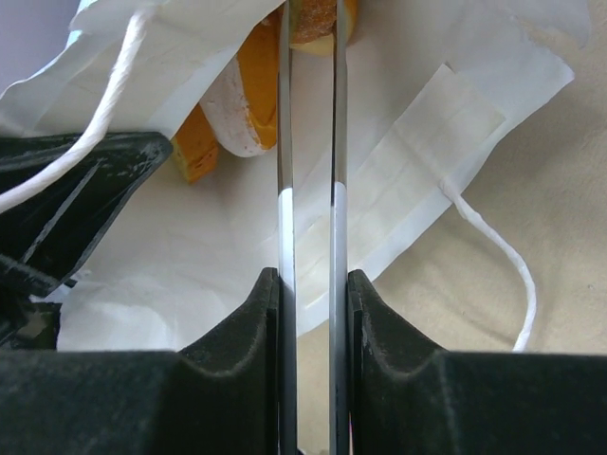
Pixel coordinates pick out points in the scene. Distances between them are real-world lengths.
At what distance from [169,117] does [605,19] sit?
0.708ft

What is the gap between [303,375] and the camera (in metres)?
0.329

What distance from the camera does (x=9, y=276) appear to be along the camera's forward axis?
0.155 m

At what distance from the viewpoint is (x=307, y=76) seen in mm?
305

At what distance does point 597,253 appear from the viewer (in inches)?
7.90

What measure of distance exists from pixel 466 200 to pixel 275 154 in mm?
153

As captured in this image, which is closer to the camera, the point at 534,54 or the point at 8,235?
the point at 8,235

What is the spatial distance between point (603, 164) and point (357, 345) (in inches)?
6.96

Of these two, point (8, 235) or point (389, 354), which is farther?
point (8, 235)

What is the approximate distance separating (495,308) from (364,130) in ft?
0.458

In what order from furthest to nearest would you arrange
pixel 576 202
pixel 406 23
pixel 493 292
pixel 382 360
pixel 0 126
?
pixel 406 23, pixel 493 292, pixel 576 202, pixel 0 126, pixel 382 360

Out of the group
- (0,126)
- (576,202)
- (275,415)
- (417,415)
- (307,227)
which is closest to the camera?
(417,415)

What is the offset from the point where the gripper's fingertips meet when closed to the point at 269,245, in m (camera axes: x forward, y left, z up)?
(0.192, 0.033, 0.003)

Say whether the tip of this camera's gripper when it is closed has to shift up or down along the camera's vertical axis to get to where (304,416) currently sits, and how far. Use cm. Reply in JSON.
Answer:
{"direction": "down", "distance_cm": 13.6}

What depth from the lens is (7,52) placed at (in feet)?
1.775

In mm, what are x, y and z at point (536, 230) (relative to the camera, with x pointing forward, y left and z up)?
(218, -128, -2)

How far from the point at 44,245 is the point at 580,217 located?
25.1 centimetres

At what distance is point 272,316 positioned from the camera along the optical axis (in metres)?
0.103

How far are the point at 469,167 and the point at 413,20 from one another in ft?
0.342

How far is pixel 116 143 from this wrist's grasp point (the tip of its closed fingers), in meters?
0.101

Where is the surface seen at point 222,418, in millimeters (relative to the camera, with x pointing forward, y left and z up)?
(55, 11, -26)

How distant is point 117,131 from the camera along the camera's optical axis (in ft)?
0.581

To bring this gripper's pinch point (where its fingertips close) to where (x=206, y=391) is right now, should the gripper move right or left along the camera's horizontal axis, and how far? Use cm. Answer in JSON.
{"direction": "left", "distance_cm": 1.6}

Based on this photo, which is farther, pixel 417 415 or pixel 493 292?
pixel 493 292

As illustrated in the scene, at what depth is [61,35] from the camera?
22.32 inches

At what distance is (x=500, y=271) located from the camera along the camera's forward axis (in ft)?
0.758

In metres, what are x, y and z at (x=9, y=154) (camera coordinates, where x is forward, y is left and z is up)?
(0.142, 0.100, 0.025)
